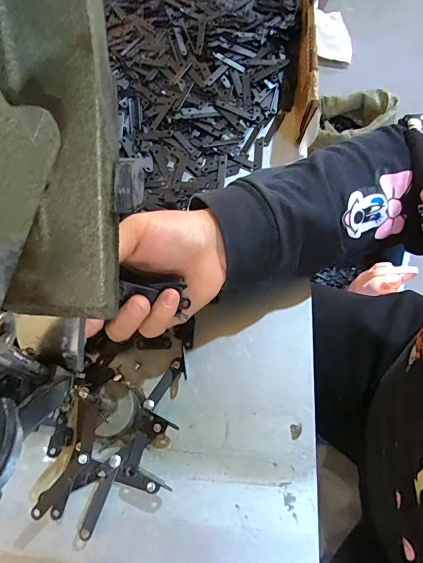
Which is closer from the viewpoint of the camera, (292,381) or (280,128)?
(292,381)

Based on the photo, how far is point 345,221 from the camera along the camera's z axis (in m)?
0.30

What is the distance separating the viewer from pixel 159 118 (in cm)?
42.1

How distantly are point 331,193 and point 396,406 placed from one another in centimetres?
21.5

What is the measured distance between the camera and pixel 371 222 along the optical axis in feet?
0.99

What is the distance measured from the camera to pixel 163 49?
1.513ft

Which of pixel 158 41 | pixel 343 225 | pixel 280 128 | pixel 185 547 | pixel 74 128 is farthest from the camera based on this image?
pixel 158 41

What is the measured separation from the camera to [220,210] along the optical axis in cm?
27.3

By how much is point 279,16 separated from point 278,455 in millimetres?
511

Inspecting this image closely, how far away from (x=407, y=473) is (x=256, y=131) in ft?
1.17

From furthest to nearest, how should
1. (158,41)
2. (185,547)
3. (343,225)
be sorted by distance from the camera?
1. (158,41)
2. (343,225)
3. (185,547)

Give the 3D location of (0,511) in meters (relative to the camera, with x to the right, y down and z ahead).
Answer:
(-0.151, 0.164, 0.268)

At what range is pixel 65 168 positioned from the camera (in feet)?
0.44

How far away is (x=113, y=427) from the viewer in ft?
0.91

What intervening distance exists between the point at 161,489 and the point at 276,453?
0.280 ft

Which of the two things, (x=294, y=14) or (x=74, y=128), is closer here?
(x=74, y=128)

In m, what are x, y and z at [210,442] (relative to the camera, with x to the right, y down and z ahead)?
(-0.001, 0.118, 0.282)

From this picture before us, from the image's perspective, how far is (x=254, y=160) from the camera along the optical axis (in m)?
0.40

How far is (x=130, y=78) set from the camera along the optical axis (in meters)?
0.45

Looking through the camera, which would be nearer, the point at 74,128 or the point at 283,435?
the point at 74,128

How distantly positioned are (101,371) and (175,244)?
132 millimetres

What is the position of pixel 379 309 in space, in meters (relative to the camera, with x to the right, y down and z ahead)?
(0.219, 0.036, 0.507)

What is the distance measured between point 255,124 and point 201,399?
0.996 feet
